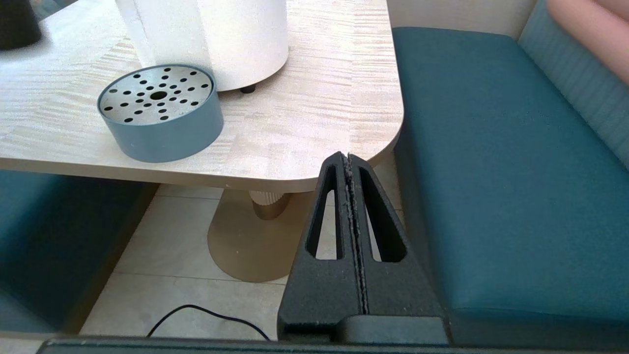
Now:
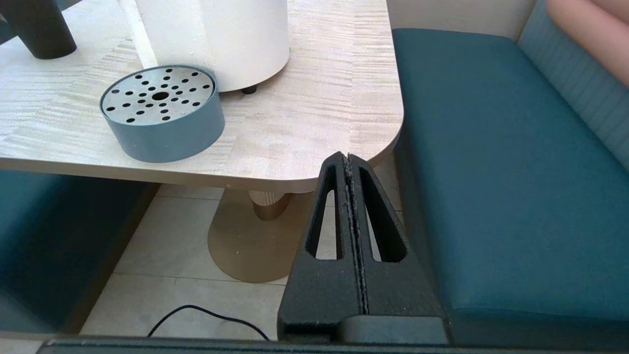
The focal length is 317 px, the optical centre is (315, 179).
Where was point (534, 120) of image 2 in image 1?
[535, 119]
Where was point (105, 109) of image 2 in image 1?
[103, 109]
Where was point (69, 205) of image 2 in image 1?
[68, 204]
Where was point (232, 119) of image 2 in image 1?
[231, 118]
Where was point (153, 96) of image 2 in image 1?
[151, 96]
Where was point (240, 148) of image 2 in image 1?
[239, 148]
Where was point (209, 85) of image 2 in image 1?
[208, 85]
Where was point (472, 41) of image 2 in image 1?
[473, 40]
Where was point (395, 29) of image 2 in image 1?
[395, 28]
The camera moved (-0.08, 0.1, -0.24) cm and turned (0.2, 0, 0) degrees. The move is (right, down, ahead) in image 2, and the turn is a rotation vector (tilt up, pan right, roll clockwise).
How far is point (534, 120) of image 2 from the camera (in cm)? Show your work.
Match in image 1: (535, 119)
Lens distortion: small
Corrected for the turn = (535, 119) rotated by (-0.2, 0, 0) degrees = (535, 120)
Parallax in x = 535 - 534 = 1 px, too small to triangulate
Depth ~ 88.7 cm
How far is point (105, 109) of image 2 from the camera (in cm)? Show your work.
Match in image 1: (103, 109)
Lens distortion: small
Corrected for the turn = (103, 109) rotated by (-0.2, 0, 0) degrees = (103, 110)
Parallax in x = 103 - 105 = -2 px, too small to triangulate
Depth ~ 32.6 cm
